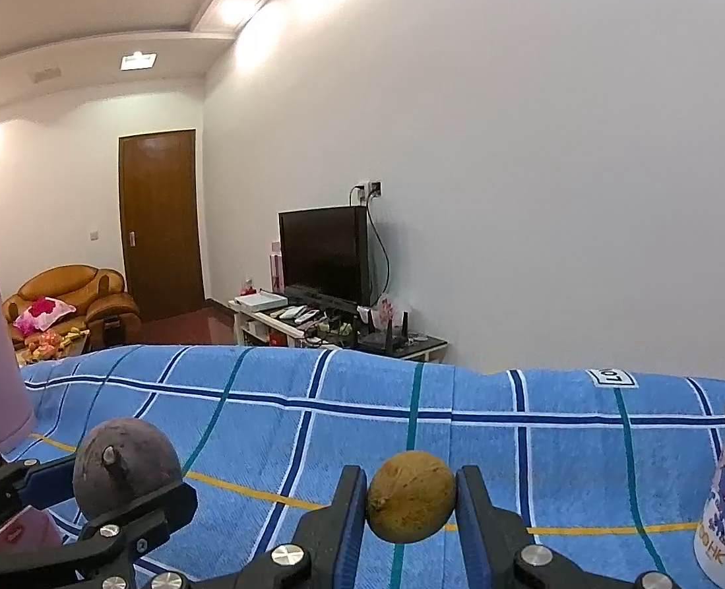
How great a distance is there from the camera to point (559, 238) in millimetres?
1145

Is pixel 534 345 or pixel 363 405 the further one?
pixel 534 345

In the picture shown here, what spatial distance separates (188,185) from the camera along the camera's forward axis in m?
4.08

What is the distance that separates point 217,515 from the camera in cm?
21.6

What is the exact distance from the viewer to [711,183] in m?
0.73

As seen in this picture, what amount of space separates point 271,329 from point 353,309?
0.52 m

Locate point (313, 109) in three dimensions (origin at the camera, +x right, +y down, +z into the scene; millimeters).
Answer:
(-304, -1083, 2178)

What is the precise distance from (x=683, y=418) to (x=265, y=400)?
0.32 m

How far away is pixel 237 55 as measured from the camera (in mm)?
3093

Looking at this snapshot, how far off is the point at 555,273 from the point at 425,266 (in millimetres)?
571

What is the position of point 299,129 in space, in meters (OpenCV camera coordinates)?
(-0.398, -1.016, 2.318)

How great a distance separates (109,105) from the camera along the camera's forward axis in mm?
3406

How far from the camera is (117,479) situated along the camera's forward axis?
0.12m

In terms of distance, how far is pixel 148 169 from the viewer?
3.80 metres

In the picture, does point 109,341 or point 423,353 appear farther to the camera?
point 109,341

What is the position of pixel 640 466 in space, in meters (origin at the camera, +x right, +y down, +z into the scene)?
(0.183, 0.107, 0.203)

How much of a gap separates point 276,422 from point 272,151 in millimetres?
2659

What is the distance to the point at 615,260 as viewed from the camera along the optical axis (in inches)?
39.39

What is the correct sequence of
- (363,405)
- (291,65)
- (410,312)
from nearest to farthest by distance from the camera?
(363,405) < (410,312) < (291,65)

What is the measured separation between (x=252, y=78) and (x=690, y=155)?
3.01 meters

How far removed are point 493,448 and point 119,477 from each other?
217mm

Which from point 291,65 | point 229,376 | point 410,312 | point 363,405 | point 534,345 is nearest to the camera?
point 363,405

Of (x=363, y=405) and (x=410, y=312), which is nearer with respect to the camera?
(x=363, y=405)
